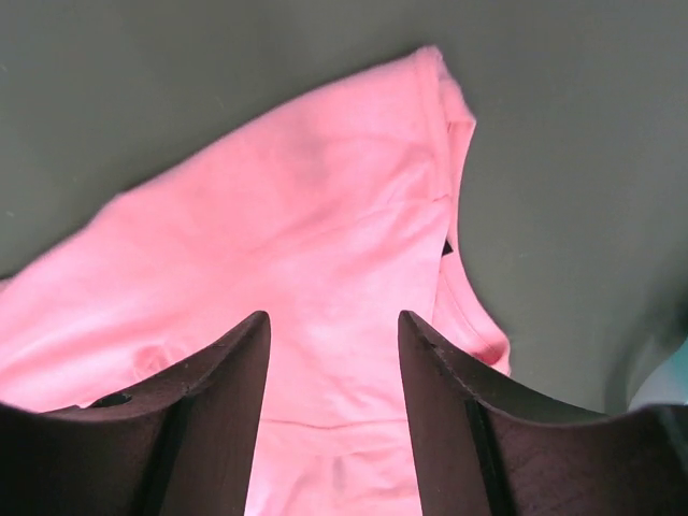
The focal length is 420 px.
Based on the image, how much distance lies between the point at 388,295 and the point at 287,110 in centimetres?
11.9

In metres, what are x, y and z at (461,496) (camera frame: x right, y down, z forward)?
(0.021, 0.042, 0.074)

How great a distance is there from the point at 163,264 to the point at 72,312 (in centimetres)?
7.3

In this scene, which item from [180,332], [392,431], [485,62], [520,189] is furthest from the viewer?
[392,431]

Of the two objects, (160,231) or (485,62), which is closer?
(485,62)

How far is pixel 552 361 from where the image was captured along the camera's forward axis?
10.67 inches

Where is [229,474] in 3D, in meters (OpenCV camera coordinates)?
(-0.026, 0.048, 0.094)

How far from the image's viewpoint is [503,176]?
22.8cm

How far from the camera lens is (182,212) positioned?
0.782 ft

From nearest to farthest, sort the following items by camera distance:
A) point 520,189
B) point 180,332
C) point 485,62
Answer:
1. point 485,62
2. point 520,189
3. point 180,332

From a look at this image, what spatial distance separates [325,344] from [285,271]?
0.055 m

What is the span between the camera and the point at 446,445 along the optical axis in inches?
3.27

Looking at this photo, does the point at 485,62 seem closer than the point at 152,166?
Yes

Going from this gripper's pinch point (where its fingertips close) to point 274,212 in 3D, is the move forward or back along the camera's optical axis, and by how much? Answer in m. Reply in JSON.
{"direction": "forward", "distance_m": 0.089}

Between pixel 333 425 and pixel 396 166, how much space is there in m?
0.181

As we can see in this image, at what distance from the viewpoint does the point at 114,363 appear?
11.00 inches

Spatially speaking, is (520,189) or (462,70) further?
(520,189)

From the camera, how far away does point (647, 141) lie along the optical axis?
0.219 metres

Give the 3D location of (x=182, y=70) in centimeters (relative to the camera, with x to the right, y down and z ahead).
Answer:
(-8.2, -9.7, 21.2)

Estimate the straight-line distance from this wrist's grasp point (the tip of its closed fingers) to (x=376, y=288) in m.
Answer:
0.107

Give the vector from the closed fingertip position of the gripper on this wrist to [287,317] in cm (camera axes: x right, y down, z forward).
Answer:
(-3.1, 1.5, 11.4)

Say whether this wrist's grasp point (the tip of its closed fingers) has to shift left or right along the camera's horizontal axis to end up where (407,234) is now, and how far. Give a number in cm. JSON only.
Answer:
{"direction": "right", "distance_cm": 4.0}

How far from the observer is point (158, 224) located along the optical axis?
24.1cm

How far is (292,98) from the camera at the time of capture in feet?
0.710

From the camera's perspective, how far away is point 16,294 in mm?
261

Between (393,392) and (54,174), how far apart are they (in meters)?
0.243

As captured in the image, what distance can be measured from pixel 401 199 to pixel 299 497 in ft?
0.795
